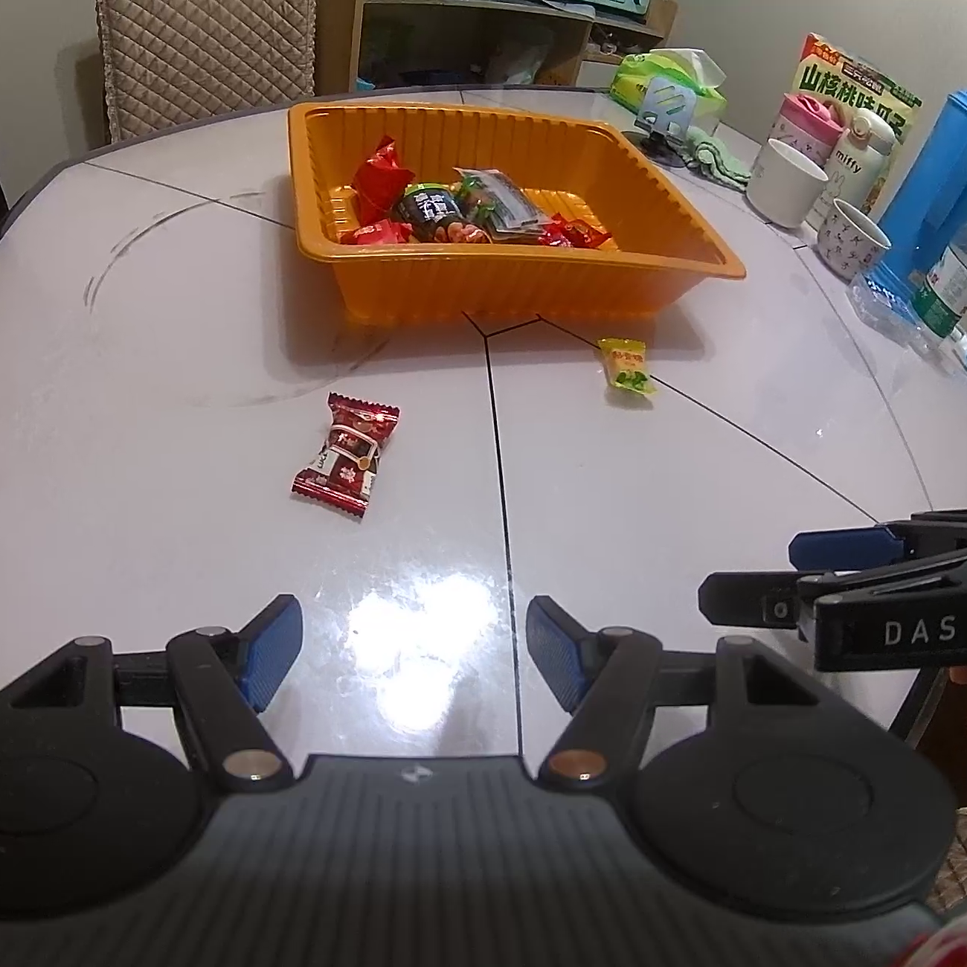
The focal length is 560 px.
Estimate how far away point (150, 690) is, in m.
0.08
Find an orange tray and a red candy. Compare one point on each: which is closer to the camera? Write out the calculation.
Orange tray: pixel (580, 169), depth ≈ 41.8 cm
Red candy: pixel (341, 474), depth ≈ 24.7 cm
Depths: 24.7 < 41.8
Closer to the camera: red candy
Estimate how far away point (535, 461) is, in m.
0.28
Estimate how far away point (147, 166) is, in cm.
40.4
